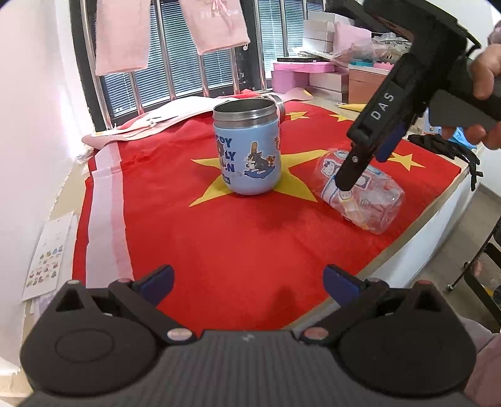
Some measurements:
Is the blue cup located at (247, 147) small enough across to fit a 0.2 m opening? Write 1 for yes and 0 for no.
1
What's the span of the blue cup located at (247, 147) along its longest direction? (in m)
0.124 m.
